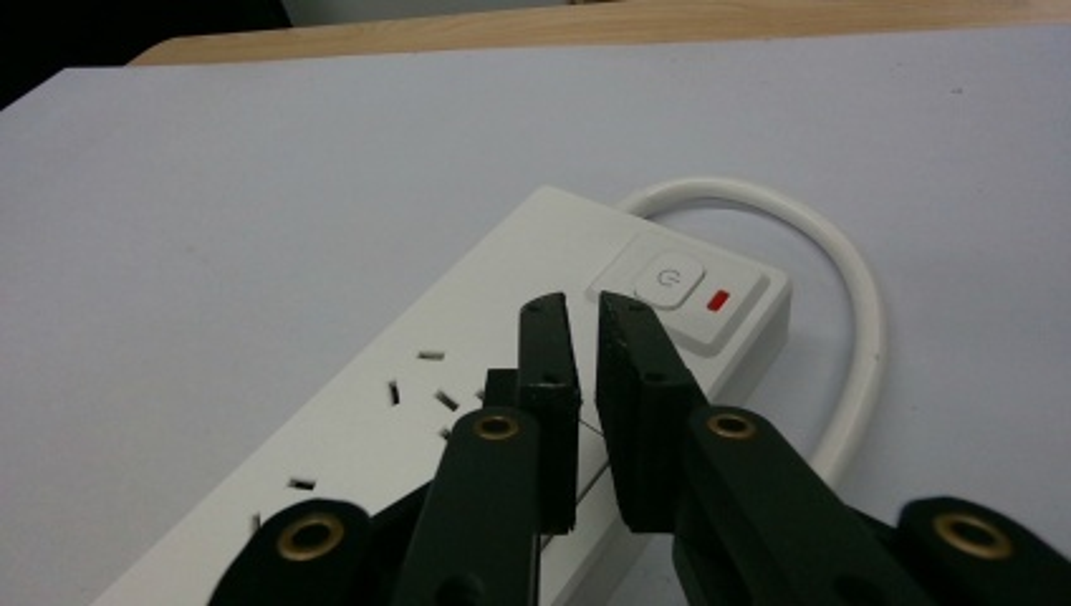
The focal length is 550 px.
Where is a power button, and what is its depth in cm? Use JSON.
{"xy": [670, 276], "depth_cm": 13.9}
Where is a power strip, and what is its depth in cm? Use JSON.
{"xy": [354, 450], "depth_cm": 13.2}
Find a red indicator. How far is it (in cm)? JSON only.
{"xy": [718, 296], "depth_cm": 13.3}
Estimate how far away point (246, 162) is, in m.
0.294
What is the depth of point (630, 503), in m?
0.081
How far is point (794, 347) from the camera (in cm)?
14.8
